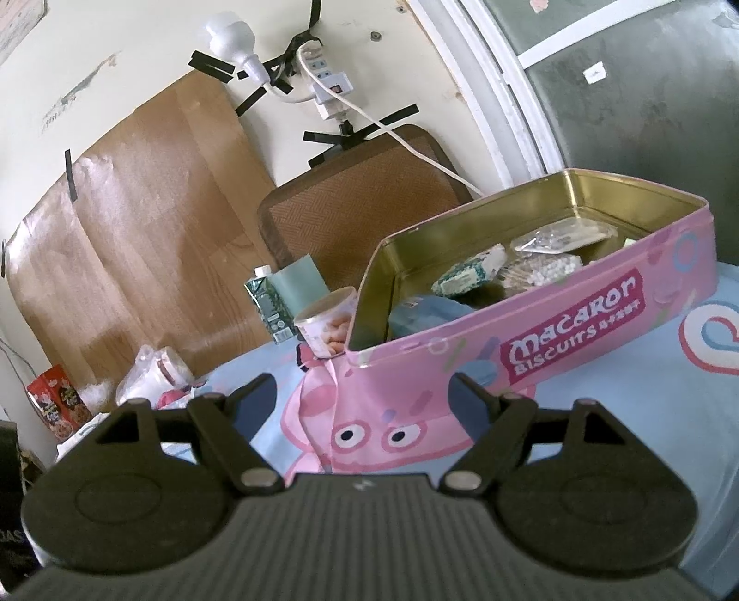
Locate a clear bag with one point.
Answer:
(550,241)

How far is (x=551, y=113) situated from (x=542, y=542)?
54.9 cm

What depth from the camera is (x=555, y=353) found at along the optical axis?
0.192 meters

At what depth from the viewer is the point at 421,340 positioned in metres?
0.203

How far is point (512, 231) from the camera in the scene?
17.70 inches

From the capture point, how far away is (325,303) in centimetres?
42.4

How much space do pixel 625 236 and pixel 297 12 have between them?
0.687 metres

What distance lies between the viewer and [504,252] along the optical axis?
1.110 feet

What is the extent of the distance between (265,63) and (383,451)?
666 millimetres

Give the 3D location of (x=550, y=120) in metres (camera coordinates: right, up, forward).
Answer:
(0.291, 0.270, 0.419)

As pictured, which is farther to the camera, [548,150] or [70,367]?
[70,367]

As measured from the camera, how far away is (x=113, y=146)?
516 mm

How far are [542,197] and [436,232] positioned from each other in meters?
0.166

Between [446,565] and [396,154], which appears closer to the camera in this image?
[446,565]

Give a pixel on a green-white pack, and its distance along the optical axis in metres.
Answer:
[467,273], 0.330 metres

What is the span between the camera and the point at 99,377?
64.0 cm

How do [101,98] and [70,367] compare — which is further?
[70,367]

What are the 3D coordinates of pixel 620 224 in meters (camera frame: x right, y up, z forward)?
(0.297, 0.082, 0.303)

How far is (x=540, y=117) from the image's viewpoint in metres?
0.418
